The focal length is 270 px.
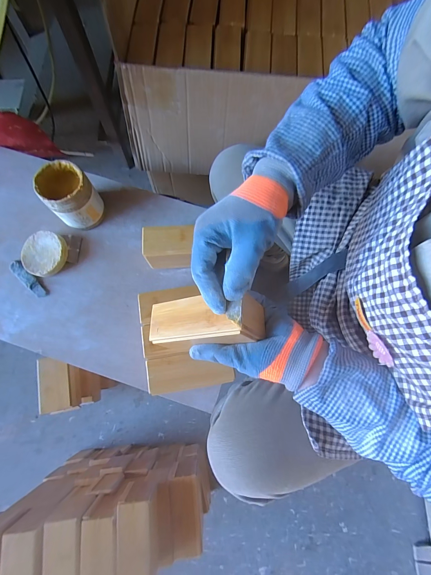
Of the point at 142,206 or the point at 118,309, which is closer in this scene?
the point at 118,309

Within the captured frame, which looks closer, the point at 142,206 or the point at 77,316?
the point at 77,316

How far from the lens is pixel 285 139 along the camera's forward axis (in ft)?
0.858

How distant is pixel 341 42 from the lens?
55.9 centimetres

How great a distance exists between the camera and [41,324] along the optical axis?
482 millimetres

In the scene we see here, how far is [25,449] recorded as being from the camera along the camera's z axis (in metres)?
0.775

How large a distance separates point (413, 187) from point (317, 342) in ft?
0.583

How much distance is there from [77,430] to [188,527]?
479 millimetres

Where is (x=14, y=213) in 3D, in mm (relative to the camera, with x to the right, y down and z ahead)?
(-396, -145, 532)

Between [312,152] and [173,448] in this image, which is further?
[173,448]

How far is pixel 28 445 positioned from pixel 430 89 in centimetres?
110.4

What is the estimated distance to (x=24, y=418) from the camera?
79.6cm

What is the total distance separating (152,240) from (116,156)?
711 millimetres

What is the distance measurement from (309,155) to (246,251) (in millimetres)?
110

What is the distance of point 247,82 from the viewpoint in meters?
0.479

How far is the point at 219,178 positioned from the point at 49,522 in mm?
630

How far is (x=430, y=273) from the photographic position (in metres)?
0.209

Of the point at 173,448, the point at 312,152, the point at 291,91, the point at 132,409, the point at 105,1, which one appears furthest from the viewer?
the point at 132,409

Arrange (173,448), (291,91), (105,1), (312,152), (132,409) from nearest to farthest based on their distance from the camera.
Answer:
(312,152) → (105,1) → (291,91) → (173,448) → (132,409)

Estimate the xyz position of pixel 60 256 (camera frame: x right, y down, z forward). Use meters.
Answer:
(-0.279, -0.055, 0.487)

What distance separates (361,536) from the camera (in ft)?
2.454

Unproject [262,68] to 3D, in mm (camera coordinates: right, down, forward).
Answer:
(94, -439, 543)

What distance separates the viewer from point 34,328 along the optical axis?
1.579 feet
